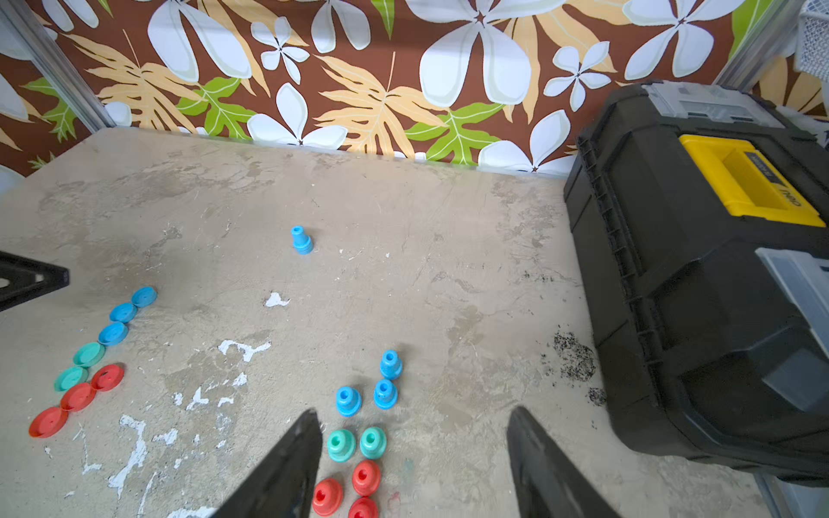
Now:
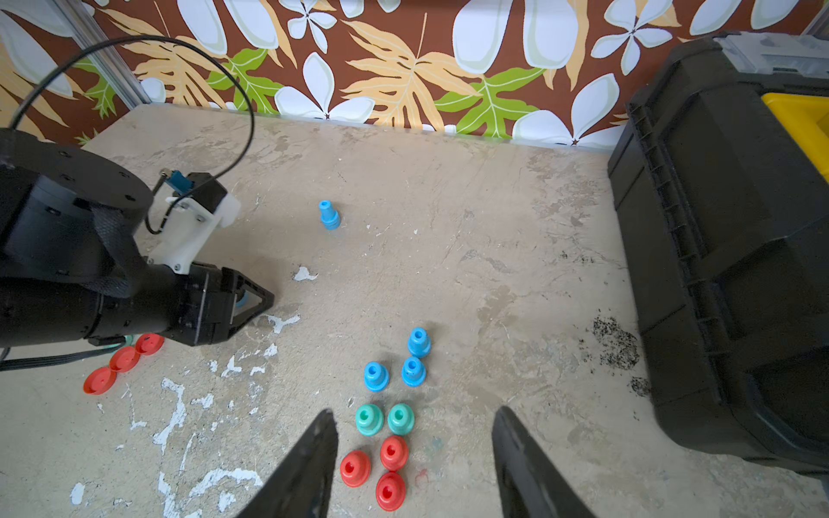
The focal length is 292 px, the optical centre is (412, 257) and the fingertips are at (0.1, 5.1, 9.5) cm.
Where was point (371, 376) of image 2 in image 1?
[343, 401]
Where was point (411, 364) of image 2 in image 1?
[383, 386]
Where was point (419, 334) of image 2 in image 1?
[390, 356]
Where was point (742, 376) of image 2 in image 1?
[673, 382]
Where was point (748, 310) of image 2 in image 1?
[676, 322]
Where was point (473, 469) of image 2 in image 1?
[444, 488]
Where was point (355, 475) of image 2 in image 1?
[327, 503]
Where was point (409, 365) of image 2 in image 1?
[381, 387]
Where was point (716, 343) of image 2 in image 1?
[653, 353]
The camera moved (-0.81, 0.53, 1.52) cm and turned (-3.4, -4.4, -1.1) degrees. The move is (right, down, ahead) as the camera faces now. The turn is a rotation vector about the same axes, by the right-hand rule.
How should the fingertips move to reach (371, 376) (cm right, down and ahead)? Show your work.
In image 1: (343, 401)
Lens distortion: small
Without the rotation = (343, 401) rotated by (3.4, 4.4, 1.1) degrees = (365, 377)
Parallax in x = 365 − 371 = -6 px, too small to triangulate
Depth ≈ 28.4 cm
Right of the camera ≈ -4.0 cm
Down from the camera ≈ 10.8 cm
From the fingertips = (right, down, depth) − fingertips = (-4.0, 10.8, 28.4) − (0.1, 5.1, 9.5) = (-4.1, 5.7, 18.9) cm
Between the fingers? no
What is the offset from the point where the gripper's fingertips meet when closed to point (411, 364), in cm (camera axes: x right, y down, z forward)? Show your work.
In image 1: (383, 386)
Lens distortion: small
Without the rotation = (383, 386) rotated by (3.4, 4.4, 1.1) degrees = (404, 365)
Parallax in x = 404 − 411 = -7 px, too small to triangulate
Depth ≈ 29.9 cm
Right of the camera ≈ -0.1 cm
Down from the camera ≈ 10.2 cm
From the fingertips = (right, down, depth) − fingertips = (-0.1, 10.2, 29.9) − (0.1, 5.1, 9.5) = (-0.2, 5.1, 20.4) cm
Between the fingers? no
